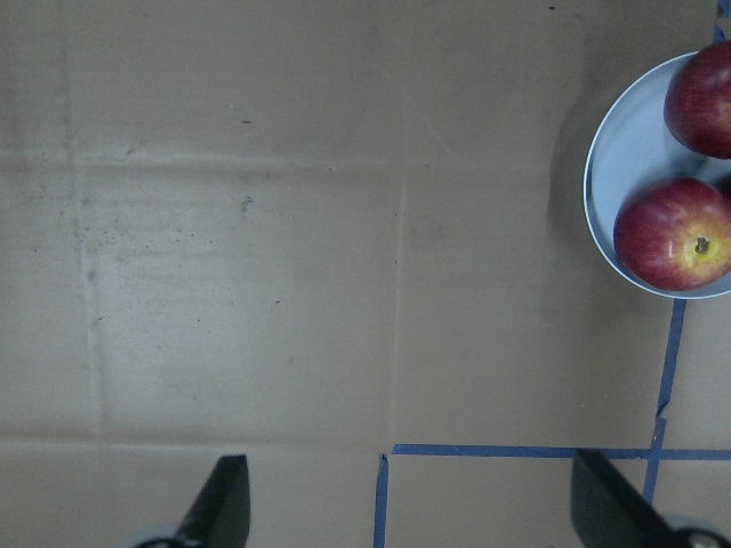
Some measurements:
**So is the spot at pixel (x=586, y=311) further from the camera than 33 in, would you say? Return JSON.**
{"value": false}

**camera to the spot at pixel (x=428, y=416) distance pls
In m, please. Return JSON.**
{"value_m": 0.45}

